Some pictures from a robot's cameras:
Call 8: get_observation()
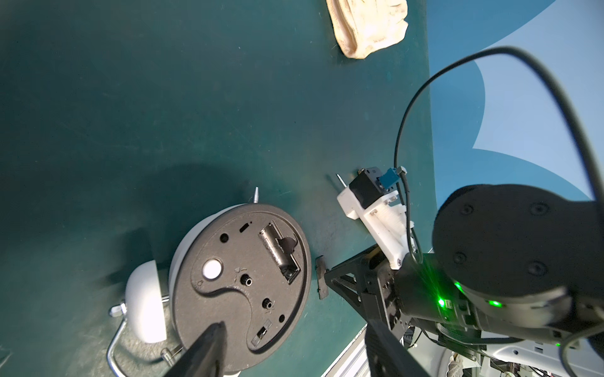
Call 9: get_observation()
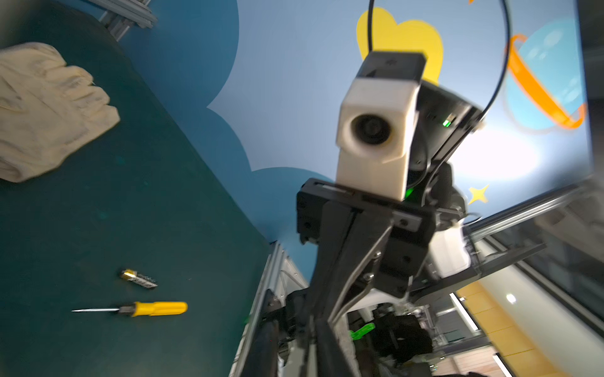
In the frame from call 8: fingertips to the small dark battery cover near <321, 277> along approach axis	14.9 cm.
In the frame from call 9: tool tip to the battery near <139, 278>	32.6 cm.
